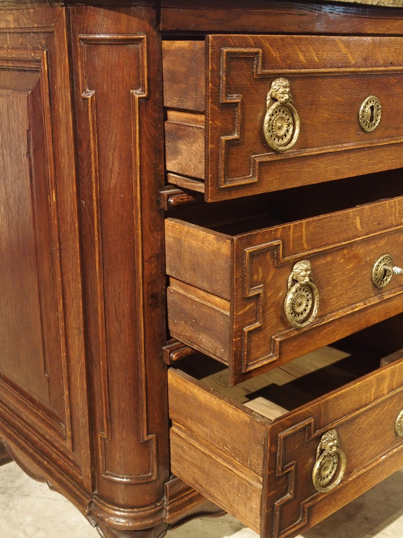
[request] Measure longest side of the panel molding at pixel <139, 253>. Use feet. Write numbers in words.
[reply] Two feet
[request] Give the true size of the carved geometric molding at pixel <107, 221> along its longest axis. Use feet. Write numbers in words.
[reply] Two feet
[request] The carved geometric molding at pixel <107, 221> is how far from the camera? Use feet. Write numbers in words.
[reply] Five feet
